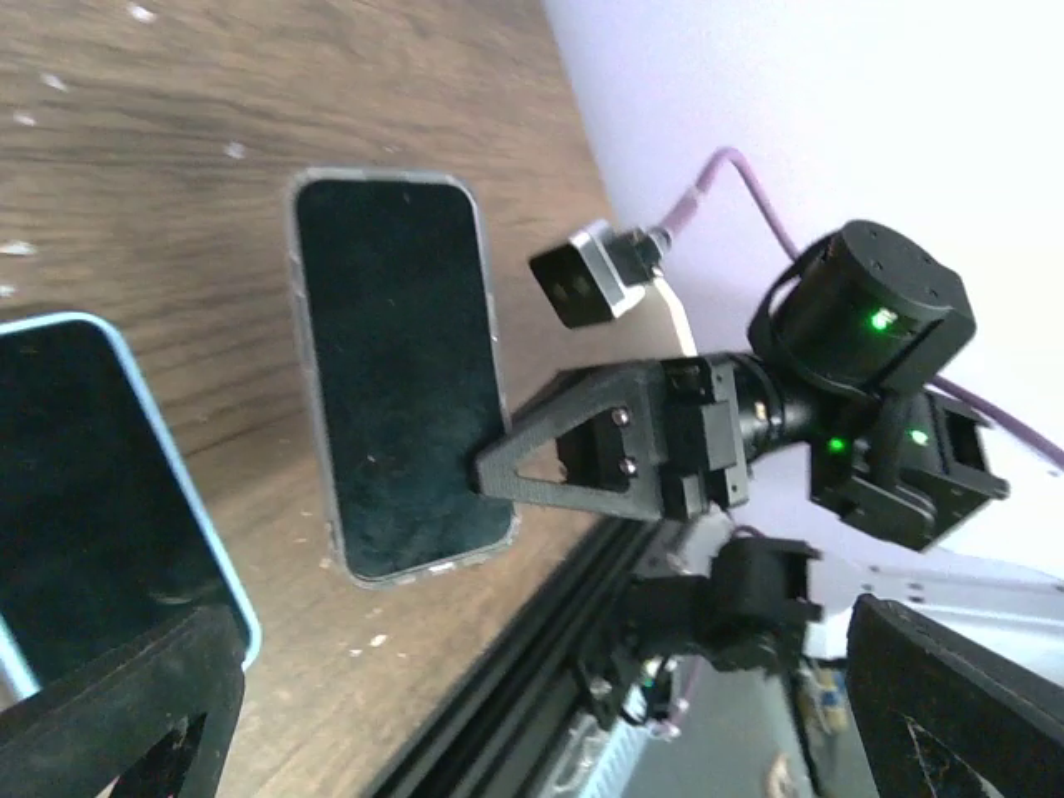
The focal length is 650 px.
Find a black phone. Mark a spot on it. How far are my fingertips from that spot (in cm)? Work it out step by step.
Where the fingertips would meet: pixel (542, 642), depth: about 9.5 cm
Black phone: pixel (389, 265), depth: about 23.4 cm
Ahead = object depth - fingertip depth = 23.4 - 9.5 = 13.9 cm
Right of the fingertips: about -5.4 cm
Down from the fingertips: about -8.5 cm
Straight-line distance = sqrt(ahead^2 + right^2 + down^2) = sqrt(13.9^2 + (-5.4)^2 + (-8.5)^2) = 17.2 cm
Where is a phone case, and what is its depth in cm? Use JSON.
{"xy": [401, 175], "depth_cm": 23.6}
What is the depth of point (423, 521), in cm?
24.3
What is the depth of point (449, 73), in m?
0.50
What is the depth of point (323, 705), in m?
0.30
